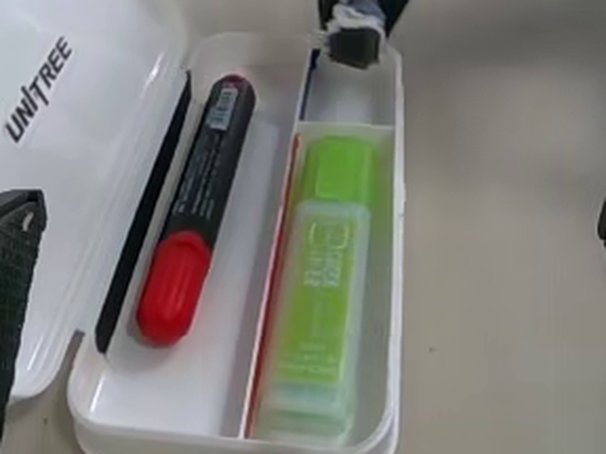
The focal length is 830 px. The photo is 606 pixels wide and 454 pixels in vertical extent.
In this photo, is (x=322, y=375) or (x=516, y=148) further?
(x=516, y=148)

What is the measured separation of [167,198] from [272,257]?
0.05 m

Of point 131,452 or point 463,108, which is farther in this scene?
point 463,108

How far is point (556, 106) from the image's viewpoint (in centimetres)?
32.1

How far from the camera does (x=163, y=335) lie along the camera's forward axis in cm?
23.4

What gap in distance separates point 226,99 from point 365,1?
62 millimetres

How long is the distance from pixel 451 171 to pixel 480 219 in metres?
0.03

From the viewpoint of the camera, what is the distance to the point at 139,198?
0.890 ft

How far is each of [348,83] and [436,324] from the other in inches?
4.71

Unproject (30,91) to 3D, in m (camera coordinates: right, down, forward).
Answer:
(-0.081, -0.040, 0.241)

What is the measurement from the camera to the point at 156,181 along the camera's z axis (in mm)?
283

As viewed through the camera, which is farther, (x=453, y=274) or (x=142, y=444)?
(x=453, y=274)

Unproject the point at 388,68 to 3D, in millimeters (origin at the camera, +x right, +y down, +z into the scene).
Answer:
(34, -64, 332)

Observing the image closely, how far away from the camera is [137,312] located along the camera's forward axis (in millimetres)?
240

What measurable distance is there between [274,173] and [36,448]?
0.12 m

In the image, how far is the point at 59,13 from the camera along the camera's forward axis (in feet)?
0.87

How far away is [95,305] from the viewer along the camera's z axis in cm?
23.5

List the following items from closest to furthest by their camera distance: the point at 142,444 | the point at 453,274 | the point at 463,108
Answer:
the point at 142,444 → the point at 453,274 → the point at 463,108

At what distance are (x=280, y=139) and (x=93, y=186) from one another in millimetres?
78

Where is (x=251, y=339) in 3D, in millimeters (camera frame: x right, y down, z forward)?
(-15, 32, 240)

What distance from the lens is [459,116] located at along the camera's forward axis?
31.7 centimetres

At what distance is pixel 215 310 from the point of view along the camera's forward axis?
0.813 feet

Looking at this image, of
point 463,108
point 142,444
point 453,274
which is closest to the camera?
point 142,444
